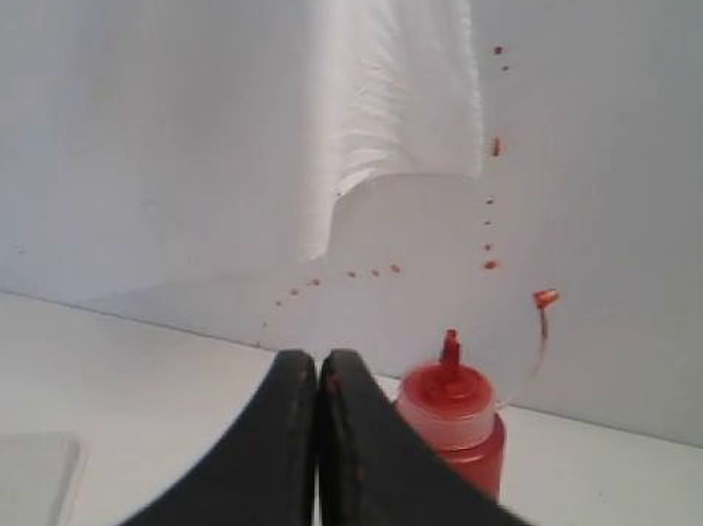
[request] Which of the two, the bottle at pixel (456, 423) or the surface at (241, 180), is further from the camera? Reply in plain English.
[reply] That would be the surface at (241, 180).
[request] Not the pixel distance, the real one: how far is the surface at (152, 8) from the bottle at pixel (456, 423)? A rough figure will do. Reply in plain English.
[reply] Roughly 431 mm.
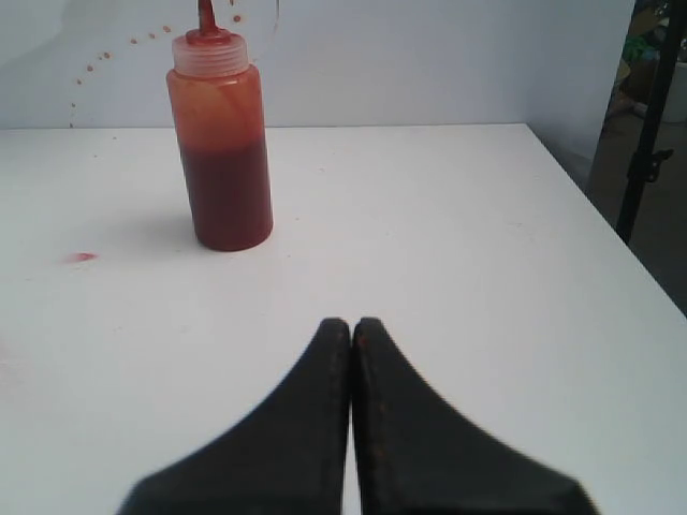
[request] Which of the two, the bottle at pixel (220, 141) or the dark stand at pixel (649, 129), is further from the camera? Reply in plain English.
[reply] That would be the dark stand.
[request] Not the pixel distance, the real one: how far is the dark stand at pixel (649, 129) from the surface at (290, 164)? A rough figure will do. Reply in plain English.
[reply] Roughly 481 mm.
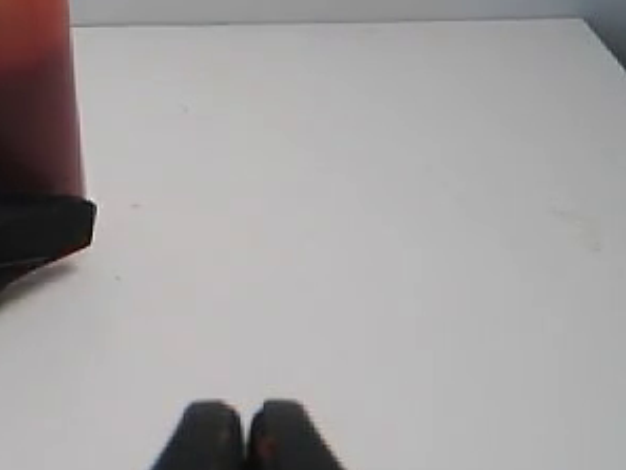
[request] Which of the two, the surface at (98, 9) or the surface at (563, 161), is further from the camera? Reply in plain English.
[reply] That would be the surface at (98, 9).
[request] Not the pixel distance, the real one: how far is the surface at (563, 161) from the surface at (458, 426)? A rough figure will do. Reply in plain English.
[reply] Roughly 219 mm.
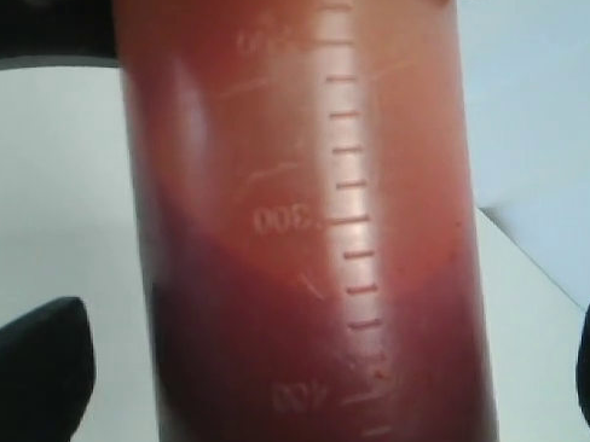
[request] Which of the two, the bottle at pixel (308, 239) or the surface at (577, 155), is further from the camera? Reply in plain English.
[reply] That would be the surface at (577, 155).
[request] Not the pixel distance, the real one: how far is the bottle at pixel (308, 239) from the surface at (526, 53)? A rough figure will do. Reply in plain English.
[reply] Roughly 442 mm.
